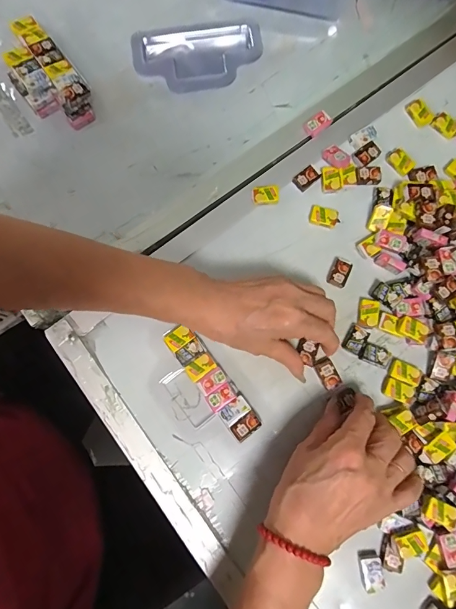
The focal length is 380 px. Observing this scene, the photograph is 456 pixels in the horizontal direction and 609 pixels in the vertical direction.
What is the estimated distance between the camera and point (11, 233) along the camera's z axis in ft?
0.84

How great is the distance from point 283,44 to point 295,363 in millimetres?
356

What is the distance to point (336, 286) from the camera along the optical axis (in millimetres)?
365

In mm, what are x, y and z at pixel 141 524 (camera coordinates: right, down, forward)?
(-115, 292, 500)

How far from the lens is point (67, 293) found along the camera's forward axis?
0.917 feet

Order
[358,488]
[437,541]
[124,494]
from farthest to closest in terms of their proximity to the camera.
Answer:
[124,494]
[437,541]
[358,488]

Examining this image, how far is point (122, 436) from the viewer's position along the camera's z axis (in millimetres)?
340

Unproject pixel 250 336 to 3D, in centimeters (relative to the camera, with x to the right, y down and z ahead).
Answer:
(1.8, 2.5, 29.7)

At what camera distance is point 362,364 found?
0.35m

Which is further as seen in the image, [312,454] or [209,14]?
[209,14]

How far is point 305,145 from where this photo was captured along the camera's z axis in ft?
1.31

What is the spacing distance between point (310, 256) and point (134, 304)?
0.592ft

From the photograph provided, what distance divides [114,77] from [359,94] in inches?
10.62

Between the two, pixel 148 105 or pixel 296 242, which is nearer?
pixel 296 242

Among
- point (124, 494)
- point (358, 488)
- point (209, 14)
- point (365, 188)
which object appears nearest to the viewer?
point (358, 488)

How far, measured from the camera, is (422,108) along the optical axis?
1.307 feet

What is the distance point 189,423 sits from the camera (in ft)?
1.12

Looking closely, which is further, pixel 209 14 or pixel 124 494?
pixel 124 494

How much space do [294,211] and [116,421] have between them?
0.26m

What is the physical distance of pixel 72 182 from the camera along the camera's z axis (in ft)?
1.30

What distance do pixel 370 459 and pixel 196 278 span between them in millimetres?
189

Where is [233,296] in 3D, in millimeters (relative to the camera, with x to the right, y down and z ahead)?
(5, -7, 298)

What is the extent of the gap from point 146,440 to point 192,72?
38.8 centimetres
